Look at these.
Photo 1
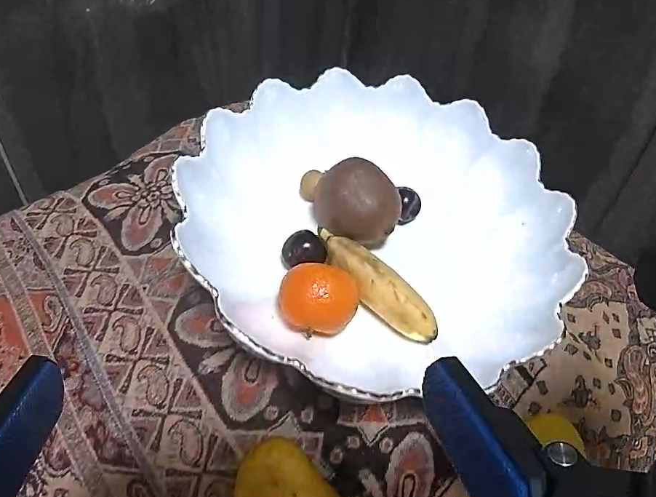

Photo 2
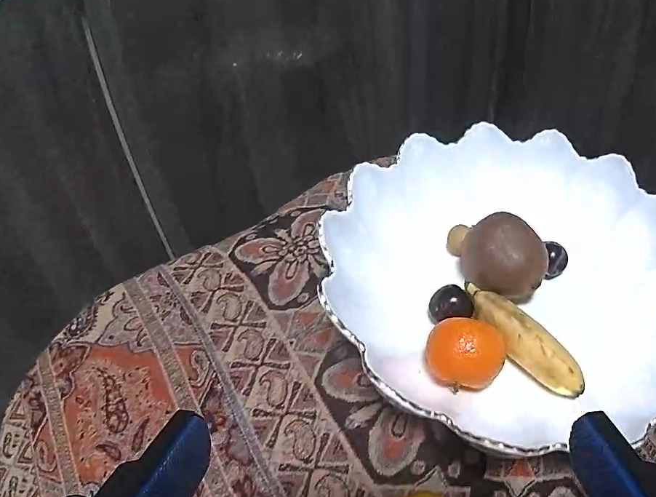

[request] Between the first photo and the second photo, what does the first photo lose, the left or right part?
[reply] Left.
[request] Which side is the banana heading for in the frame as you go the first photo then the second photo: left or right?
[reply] Right.
